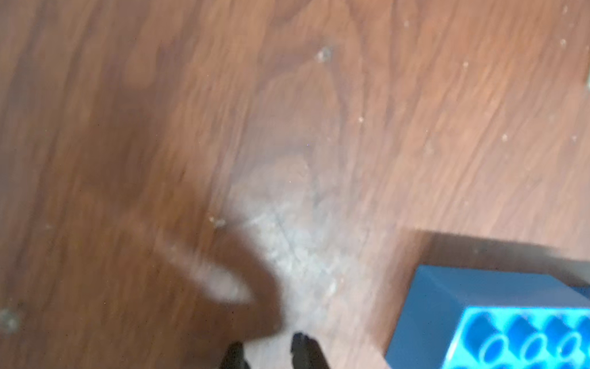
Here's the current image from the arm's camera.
Looking at point x=562, y=290 and point x=297, y=194, the one further back is point x=562, y=290.
Measured from the camera, point x=491, y=37 is 0.097 metres away.
Between point x=172, y=171 and point x=289, y=353, the one closer to the camera is point x=172, y=171.
In this image, the depth of point x=211, y=120 is roughly 0.077 metres.
Seen from the camera, point x=5, y=42 lies at a depth of 0.059 metres.
